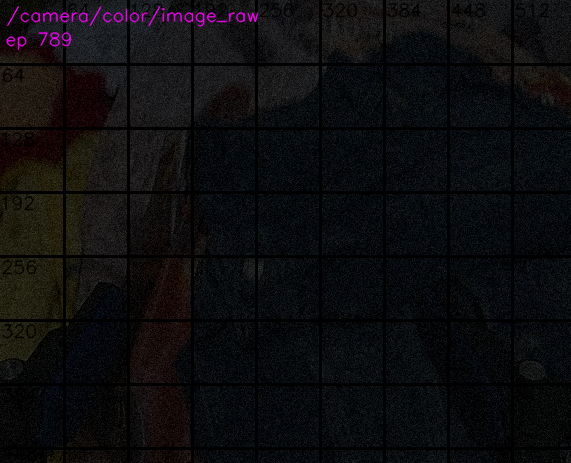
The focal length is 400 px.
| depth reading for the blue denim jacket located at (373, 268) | 0.323 m |
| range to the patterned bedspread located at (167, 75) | 0.517 m |
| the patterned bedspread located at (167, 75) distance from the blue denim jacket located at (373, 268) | 0.400 m |
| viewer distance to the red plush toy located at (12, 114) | 0.402 m |
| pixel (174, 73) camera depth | 0.520 m |
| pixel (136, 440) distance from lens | 0.260 m |
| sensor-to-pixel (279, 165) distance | 0.393 m |
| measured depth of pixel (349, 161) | 0.386 m |
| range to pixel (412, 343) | 0.282 m |
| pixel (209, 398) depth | 0.265 m |
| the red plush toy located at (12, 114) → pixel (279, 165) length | 0.350 m |
